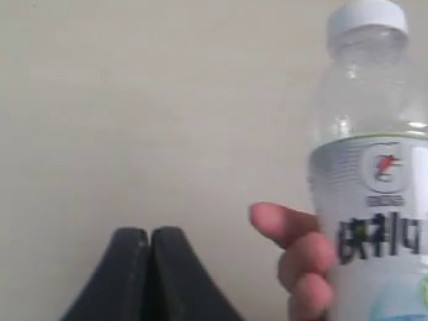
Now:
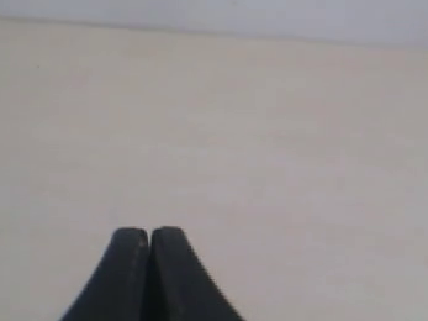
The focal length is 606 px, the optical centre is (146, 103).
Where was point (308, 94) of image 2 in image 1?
[319, 28]
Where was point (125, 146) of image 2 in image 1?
[126, 86]
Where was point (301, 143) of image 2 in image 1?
[311, 80]
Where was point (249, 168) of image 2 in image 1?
[256, 107]
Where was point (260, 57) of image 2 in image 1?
out of view
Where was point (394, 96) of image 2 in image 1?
[409, 29]
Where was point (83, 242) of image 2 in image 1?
[85, 185]
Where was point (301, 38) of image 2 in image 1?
out of view
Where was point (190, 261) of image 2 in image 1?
on the gripper
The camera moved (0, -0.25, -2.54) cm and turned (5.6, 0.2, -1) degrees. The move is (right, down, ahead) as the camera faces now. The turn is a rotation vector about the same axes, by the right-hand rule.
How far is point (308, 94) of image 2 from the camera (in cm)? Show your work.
Same point in image 1: (319, 28)
Lens distortion: small
Without the rotation = (319, 28) rotated by (-5.6, -0.2, 1) degrees = (316, 91)
Disparity in x = 316 − 308 = 8 px, too small to triangulate
Estimated depth ≈ 60.7 cm
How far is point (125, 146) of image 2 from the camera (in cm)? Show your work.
Same point in image 1: (126, 86)
Lens distortion: small
Without the rotation = (126, 86) rotated by (-5.6, -0.2, 1) degrees = (124, 145)
Disparity in x = 124 − 125 = -1 px, too small to triangulate
Estimated depth ≈ 58.5 cm
